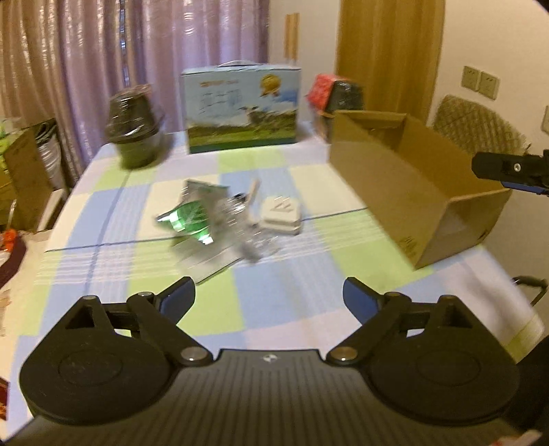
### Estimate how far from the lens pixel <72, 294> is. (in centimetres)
27.5 centimetres

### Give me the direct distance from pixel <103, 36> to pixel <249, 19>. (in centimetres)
81.0 centimetres

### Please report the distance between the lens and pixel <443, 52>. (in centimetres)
69.5 centimetres

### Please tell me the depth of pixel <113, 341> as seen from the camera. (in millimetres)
59 millimetres

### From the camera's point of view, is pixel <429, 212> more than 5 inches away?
yes

